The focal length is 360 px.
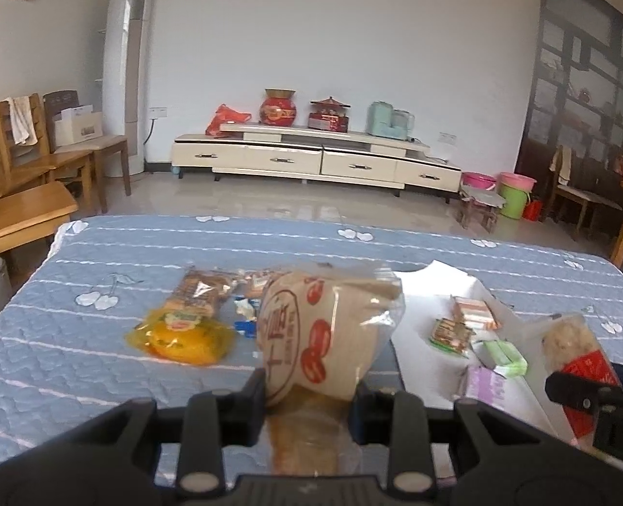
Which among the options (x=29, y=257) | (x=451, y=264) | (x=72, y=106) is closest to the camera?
(x=451, y=264)

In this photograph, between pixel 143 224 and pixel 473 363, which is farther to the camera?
pixel 143 224

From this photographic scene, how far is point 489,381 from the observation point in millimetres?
306

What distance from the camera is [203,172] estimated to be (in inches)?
109.83

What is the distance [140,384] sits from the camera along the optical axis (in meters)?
0.29

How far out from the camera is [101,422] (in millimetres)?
71

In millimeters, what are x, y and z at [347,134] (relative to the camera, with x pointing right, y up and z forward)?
(259, 868, 2555)

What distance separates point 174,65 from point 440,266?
2.73m

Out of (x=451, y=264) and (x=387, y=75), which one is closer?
(x=451, y=264)

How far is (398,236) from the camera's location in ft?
2.23

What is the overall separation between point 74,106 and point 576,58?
4.04 metres

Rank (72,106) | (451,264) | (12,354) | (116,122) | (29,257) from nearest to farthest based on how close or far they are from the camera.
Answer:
(12,354), (451,264), (29,257), (72,106), (116,122)

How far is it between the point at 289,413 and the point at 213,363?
0.770 feet

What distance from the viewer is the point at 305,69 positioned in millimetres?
2507

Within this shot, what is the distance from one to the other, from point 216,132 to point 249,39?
2.525ft

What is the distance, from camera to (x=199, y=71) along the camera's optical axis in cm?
245.6

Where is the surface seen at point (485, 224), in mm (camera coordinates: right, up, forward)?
(1222, 229, 2363)

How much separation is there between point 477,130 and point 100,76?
3.02 m

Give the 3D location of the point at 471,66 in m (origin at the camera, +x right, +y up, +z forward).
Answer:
(1.285, 1.558, 2.479)

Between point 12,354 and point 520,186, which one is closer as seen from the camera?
point 12,354

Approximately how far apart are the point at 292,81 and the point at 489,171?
1.80m

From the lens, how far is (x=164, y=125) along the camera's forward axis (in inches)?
103.27

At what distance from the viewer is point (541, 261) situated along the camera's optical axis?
0.68 metres
